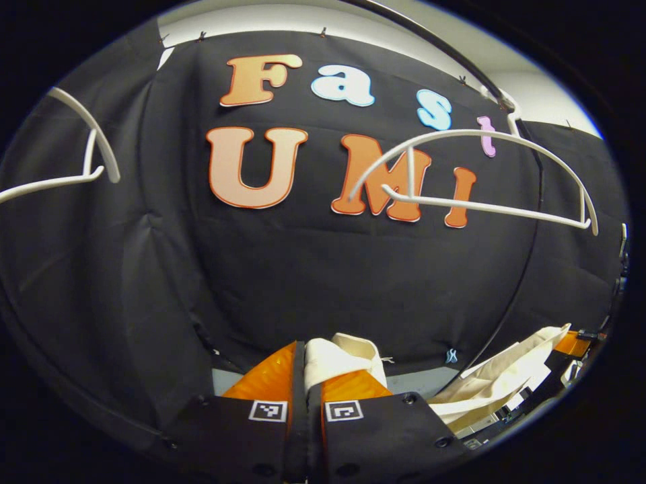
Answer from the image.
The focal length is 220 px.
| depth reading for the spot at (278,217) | 685 mm. |
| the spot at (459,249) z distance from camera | 758 mm. |
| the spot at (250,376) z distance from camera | 88 mm. |
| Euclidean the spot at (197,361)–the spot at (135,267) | 583 mm. |
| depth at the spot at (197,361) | 718 mm. |
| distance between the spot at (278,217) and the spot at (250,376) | 630 mm. |
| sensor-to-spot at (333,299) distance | 824 mm. |
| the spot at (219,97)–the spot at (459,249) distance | 1108 mm. |
